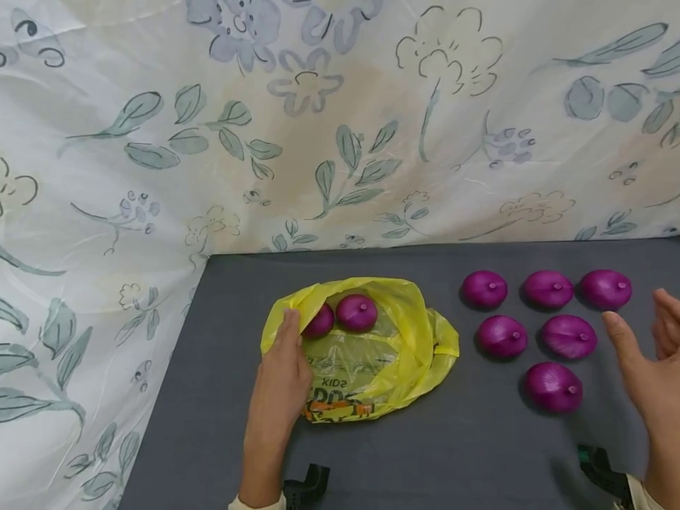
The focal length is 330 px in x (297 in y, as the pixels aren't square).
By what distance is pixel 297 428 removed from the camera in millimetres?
522

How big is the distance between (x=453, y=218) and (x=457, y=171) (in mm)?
122

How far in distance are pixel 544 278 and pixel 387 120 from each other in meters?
0.408

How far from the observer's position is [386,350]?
574 mm

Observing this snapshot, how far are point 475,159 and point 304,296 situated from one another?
36.9 cm

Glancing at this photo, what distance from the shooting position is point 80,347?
40.7cm

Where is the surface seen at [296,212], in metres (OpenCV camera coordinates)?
(-0.083, -0.090, 0.633)

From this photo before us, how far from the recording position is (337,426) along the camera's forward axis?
20.12 inches

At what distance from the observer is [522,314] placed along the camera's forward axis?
0.607 metres

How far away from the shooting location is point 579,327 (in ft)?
1.650

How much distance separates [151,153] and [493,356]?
592 millimetres

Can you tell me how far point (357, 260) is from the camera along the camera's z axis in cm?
78.7

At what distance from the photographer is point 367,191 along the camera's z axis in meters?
0.558

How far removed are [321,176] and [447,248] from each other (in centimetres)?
33.0

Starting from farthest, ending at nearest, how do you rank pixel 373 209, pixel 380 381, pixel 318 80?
pixel 373 209
pixel 380 381
pixel 318 80

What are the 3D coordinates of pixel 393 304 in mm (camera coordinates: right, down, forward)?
(102, 103, 625)

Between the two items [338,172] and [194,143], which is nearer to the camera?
[194,143]

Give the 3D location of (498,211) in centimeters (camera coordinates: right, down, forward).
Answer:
(29.0, -8.9, 60.6)

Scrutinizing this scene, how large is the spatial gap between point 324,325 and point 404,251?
0.265m

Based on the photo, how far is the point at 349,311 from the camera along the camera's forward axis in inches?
22.37

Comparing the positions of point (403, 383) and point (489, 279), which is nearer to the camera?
point (403, 383)

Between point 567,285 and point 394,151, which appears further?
point 567,285

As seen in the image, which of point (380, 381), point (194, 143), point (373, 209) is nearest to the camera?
point (194, 143)
